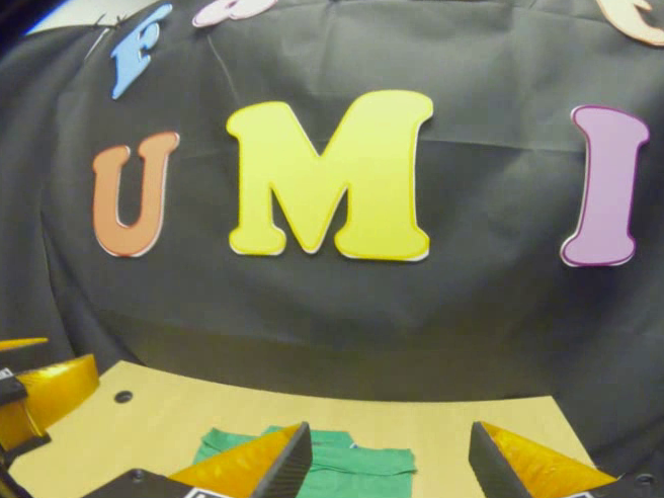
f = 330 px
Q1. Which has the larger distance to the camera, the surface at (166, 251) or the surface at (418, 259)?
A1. surface at (166, 251)

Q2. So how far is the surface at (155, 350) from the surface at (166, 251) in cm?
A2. 28.5

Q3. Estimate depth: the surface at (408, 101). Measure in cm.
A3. 46.3

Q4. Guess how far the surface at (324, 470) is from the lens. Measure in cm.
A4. 39.6

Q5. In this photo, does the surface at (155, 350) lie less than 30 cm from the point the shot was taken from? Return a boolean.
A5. false

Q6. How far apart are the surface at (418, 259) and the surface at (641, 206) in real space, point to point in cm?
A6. 40.5

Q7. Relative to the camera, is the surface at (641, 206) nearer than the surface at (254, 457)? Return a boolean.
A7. false

